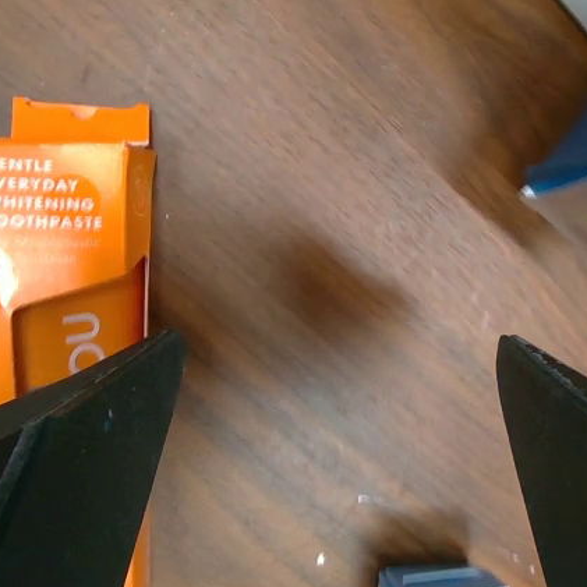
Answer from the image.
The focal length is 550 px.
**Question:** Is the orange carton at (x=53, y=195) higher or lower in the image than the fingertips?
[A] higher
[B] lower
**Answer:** [A]

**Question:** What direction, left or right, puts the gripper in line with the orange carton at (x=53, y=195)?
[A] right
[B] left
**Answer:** [B]

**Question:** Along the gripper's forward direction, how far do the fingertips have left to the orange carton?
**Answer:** 1.7 cm.

